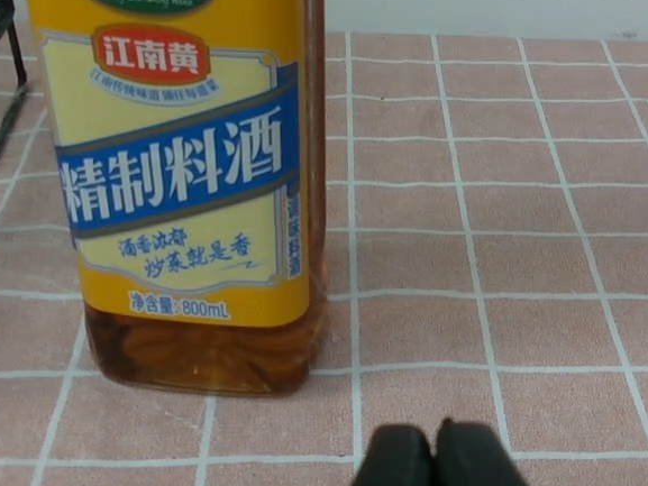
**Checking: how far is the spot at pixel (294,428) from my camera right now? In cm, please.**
36.4 cm.

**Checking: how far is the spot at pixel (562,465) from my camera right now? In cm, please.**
34.9 cm.

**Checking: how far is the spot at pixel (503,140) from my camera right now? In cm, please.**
52.4 cm.

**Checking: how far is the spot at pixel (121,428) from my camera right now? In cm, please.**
36.6 cm.

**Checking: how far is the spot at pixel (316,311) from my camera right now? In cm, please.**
36.1 cm.

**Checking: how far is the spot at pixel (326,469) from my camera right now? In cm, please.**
34.9 cm.

